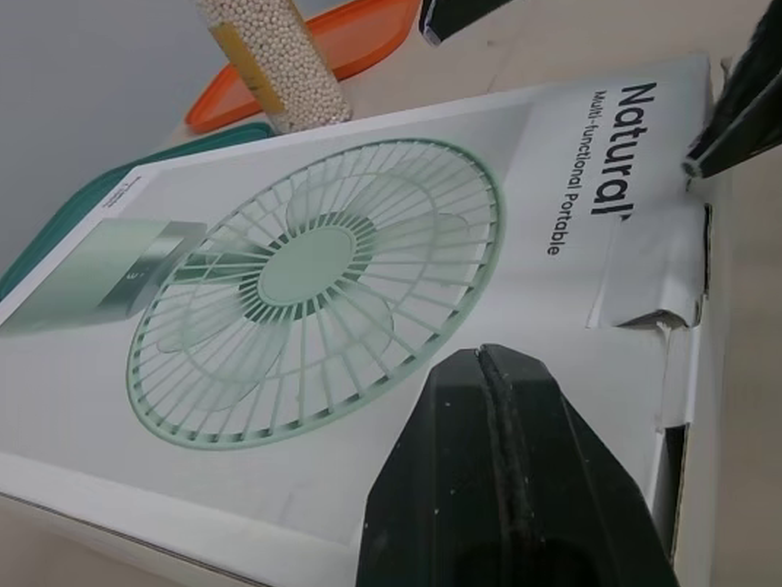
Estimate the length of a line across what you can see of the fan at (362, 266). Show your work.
Physical span ≈ 10.8 cm
Edge pixels: (135, 411), (494, 182)
Span in pixels = √((494 − 135)² + (411 − 182)²) = 426 px
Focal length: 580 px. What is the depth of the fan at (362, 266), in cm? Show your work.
Depth = focal length × physical span ÷ span in pixels = 580 × 10.8 ÷ 426 = 14.7 cm
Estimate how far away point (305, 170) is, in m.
0.197
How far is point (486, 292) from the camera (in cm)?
12.6
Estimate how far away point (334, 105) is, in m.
0.414
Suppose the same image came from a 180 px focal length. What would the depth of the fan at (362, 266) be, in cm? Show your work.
Depth = focal length × physical span ÷ span in pixels = 180 × 10.8 ÷ 426 = 4.6 cm
